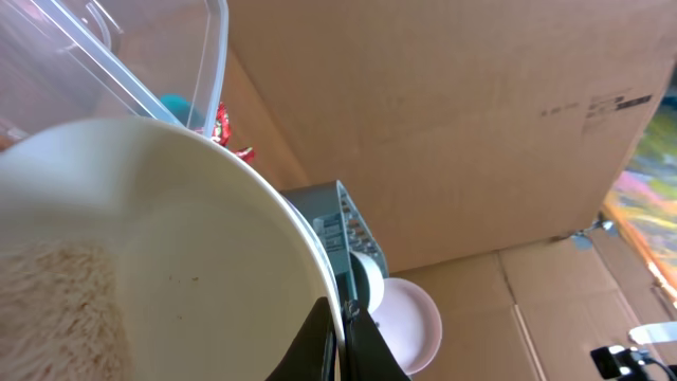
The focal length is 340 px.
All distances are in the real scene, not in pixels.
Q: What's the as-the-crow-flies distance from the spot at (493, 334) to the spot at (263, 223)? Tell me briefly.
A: About 46.4 inches.
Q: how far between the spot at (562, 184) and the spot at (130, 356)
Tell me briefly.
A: Straight line: 42.2 inches.
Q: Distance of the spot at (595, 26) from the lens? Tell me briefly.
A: 23.4 inches from the camera.
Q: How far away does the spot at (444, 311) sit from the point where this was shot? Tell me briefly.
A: About 46.0 inches from the camera.
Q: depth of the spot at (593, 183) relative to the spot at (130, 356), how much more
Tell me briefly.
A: That's about 32.4 inches.
